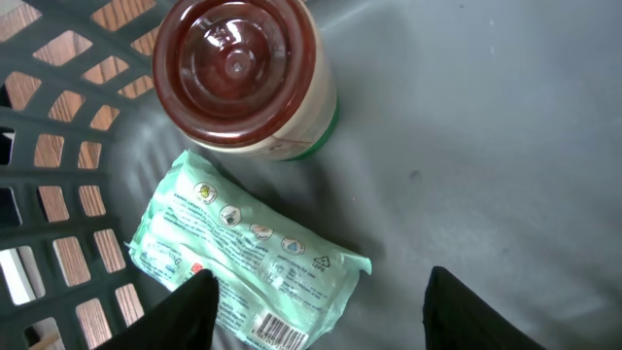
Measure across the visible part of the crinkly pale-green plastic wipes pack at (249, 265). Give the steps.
Real size ≈ 12.3 cm
Edges: (149, 204), (337, 319)
Size in the image = sqrt((337 - 149)^2 + (319 - 204)^2) = 220 px
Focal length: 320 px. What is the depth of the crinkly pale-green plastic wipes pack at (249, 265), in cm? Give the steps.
Distance from the camera = focal length * real size / size in the image = 320 * 12.3 / 220 = 17.9 cm
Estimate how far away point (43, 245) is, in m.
0.154
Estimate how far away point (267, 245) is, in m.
0.167
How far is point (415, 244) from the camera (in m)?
0.179
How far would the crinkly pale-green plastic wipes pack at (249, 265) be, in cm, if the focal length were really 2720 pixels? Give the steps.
Distance from the camera = focal length * real size / size in the image = 2720 * 12.3 / 220 = 152.1 cm
